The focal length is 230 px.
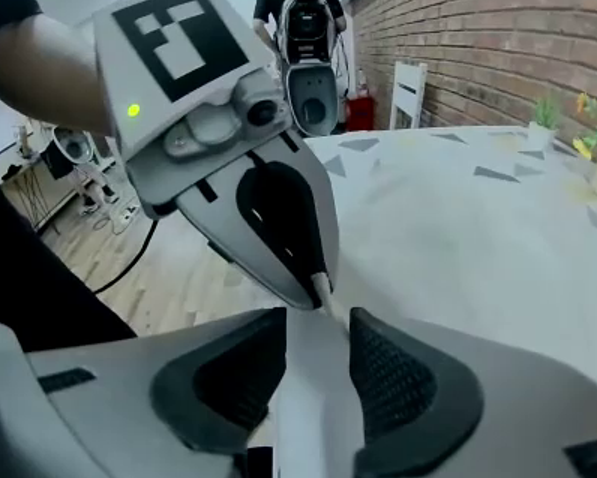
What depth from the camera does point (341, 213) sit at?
0.833 ft

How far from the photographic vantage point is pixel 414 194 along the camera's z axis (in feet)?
0.84

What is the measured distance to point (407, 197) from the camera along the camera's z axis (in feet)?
0.84

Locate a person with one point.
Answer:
(267, 0)

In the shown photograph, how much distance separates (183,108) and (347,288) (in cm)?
17.0

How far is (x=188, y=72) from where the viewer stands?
0.318 feet

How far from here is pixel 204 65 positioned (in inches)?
3.91

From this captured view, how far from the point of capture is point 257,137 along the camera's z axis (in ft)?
0.44

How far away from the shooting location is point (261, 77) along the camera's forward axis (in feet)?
0.37

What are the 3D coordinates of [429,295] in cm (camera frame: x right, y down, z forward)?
(10.3, 4.8, 16.4)

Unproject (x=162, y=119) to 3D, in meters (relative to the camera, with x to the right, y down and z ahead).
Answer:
(-0.070, -0.058, 0.097)

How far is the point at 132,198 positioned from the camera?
204.2cm

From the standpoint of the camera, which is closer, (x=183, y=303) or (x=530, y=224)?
(x=530, y=224)

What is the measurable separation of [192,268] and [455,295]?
1331 millimetres

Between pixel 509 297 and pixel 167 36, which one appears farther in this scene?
pixel 509 297

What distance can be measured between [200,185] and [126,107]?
58mm

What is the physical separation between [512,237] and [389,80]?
152.1 centimetres

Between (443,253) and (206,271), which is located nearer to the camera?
(443,253)
